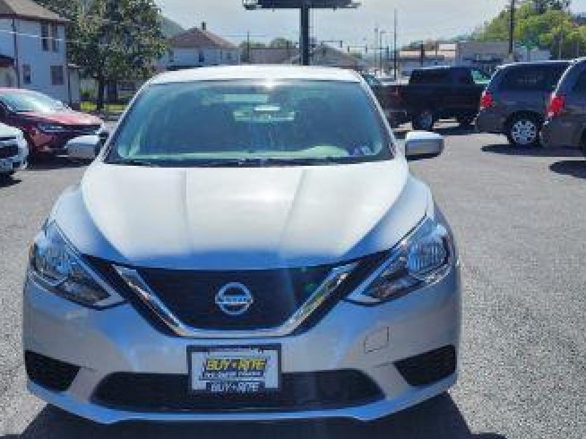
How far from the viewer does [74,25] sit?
197 feet

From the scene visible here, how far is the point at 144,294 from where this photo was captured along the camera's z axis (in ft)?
9.45

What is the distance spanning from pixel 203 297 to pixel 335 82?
2.42 metres

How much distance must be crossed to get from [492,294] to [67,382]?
11.5 feet

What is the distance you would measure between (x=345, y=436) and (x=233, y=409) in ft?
2.46

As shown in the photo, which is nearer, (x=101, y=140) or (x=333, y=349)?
(x=333, y=349)

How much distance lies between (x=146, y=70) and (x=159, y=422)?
57.2m

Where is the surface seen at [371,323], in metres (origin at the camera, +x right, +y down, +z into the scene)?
(0.28, 0.38, 2.89)

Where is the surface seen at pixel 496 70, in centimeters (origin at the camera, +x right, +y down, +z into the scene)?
(453, -331, 1783)

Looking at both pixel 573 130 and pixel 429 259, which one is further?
pixel 573 130

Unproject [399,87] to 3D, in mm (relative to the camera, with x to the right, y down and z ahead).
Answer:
(3233, -3982, 24197)

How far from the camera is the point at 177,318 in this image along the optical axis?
2834 mm

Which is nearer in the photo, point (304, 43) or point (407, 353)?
point (407, 353)

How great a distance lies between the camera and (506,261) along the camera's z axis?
22.1 feet

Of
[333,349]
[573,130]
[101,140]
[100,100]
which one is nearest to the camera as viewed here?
[333,349]

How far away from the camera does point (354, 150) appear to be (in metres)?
4.29

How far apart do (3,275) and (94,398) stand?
12.4ft

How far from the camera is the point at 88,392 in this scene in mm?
2980

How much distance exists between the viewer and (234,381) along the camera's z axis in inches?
111

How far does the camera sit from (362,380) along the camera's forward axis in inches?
115

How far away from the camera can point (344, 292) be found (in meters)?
2.91

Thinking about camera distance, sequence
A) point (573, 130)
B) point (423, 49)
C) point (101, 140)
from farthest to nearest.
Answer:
point (423, 49), point (573, 130), point (101, 140)

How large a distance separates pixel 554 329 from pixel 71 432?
2976mm
